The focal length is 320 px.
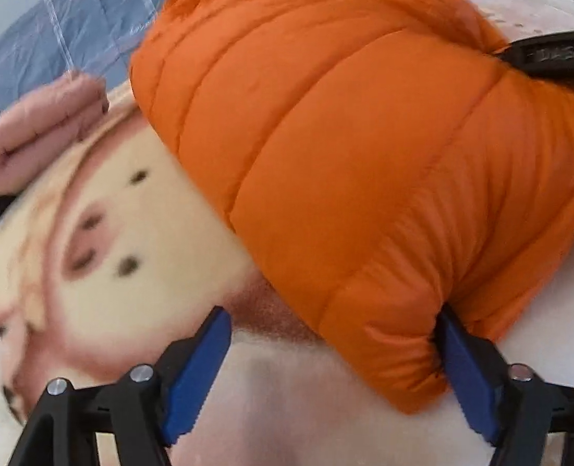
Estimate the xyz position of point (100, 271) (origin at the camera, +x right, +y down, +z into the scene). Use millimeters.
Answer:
(-129, 27, 194)

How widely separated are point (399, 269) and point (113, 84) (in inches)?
38.67

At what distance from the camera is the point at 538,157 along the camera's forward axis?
8.1 cm

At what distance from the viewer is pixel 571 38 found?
87mm

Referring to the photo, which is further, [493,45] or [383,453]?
[493,45]

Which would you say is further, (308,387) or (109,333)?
(109,333)

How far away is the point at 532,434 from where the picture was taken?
43 millimetres

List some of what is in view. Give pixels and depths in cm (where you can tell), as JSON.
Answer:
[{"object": "rolled pink garment", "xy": [41, 140]}, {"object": "orange quilted puffer jacket", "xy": [370, 145], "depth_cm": 9.2}]

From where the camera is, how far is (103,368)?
149 mm

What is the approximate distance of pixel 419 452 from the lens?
0.288 feet

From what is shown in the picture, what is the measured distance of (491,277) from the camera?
96 mm

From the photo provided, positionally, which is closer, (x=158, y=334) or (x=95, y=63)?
(x=158, y=334)

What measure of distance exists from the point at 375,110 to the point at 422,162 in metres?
0.023

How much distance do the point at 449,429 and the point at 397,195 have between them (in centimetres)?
8.6

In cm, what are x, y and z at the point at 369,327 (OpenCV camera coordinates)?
(2.4, 2.8, 9.0)

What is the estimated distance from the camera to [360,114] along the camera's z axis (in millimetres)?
95

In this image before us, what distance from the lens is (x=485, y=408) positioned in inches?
2.39

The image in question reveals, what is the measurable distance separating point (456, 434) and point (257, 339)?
91 mm
